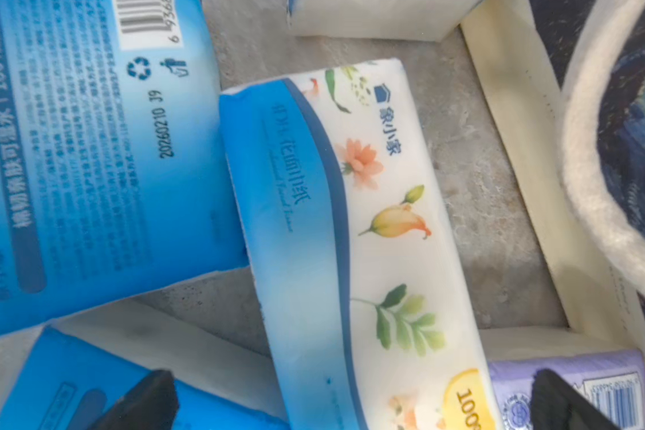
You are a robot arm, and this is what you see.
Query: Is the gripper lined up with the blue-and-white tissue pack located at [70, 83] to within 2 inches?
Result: No.
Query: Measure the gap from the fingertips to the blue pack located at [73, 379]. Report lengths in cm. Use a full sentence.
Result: The straight-line distance between the gripper tips and the blue pack located at [73, 379] is 9.2 centimeters.
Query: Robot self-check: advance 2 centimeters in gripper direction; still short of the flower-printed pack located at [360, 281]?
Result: Yes.
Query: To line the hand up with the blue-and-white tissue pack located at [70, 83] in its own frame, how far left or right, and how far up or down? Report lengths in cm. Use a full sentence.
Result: The sideways and vertical offset from the gripper's axis to the blue-and-white tissue pack located at [70, 83] is 9.2 centimeters left and 5.5 centimeters up.
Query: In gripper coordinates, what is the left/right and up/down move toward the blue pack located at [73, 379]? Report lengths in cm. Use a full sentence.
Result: The sideways and vertical offset from the gripper's axis to the blue pack located at [73, 379] is 8.8 centimeters left and 2.1 centimeters down.
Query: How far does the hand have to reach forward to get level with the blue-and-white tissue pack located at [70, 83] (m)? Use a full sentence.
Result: The remaining forward travel before the fingers are even with the blue-and-white tissue pack located at [70, 83] is 0.060 meters.
